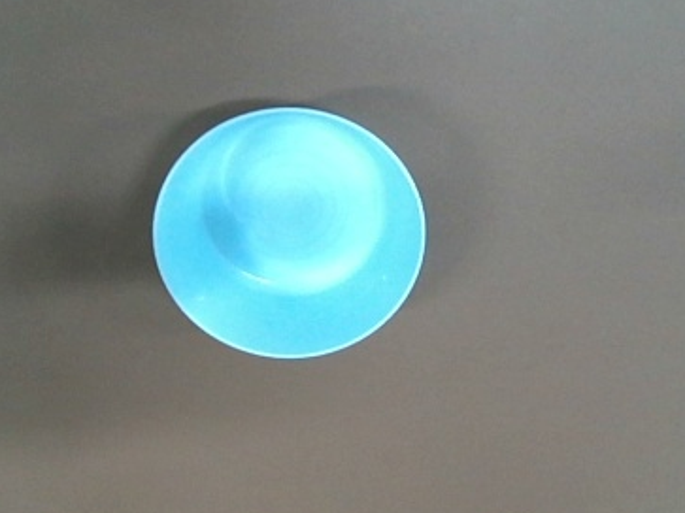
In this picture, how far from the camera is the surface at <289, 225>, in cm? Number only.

36.7

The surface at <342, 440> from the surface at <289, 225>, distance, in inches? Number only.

5.4

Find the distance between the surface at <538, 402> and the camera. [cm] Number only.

41.9

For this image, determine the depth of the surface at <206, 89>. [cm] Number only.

34.0

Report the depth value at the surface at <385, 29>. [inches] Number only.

13.1

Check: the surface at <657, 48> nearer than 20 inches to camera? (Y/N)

Y.

